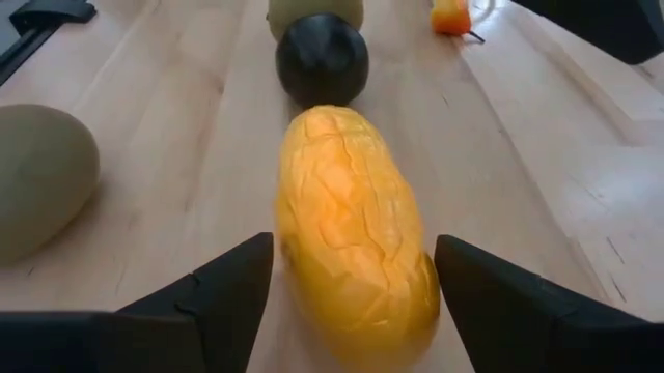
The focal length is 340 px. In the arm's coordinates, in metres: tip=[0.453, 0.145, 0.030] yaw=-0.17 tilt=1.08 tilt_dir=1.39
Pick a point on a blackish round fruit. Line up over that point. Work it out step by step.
Blackish round fruit: at (323, 60)
Spot straight below the gripper: (362, 246)
Offset right in the picture ≈ -0.014 m
Offset up in the picture ≈ 0.122 m
Picture right, in the arm's axes = (cos(yaw), sin(yaw)) = (cos(-0.17), sin(-0.17)) = (0.986, -0.169)
Picture up, in the arm's axes = (-sin(yaw), cos(yaw)) = (0.169, 0.986)
Move = offset right × picture right + offset up × picture up = -0.014 × (0.986, -0.169) + 0.122 × (0.169, 0.986) = (0.007, 0.123) m
New position = tip + move = (0.453, 0.145) + (0.007, 0.123) = (0.460, 0.268) m
Distance to move = √(0.007² + 0.123²) = 0.123 m
Lined up before the move (within 0.02 m)? 0.123 ≥ 0.02, so no
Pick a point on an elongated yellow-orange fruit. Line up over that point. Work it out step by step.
Elongated yellow-orange fruit: at (353, 238)
Spot straight below the gripper: (362, 246)
Offset right in the picture ≈ -0.004 m
Offset up in the picture ≈ -0.005 m (as if seen from straight overhead; perspective puts the point's pixel above the landing spot)
Picture right, in the arm's axes = (cos(yaw), sin(yaw)) = (cos(-0.17), sin(-0.17)) = (0.986, -0.169)
Picture up, in the arm's axes = (-sin(yaw), cos(yaw)) = (0.169, 0.986)
Move = offset right × picture right + offset up × picture up = -0.004 × (0.986, -0.169) + (-0.005) × (0.169, 0.986) = (-0.005, -0.004) m
New position = tip + move = (0.453, 0.145) + (-0.005, -0.004) = (0.448, 0.141) m
Distance to move = √((-0.005)² + (-0.004)²) = 0.006 m
Lined up before the move (within 0.02 m)? 0.006 < 0.02, so yes
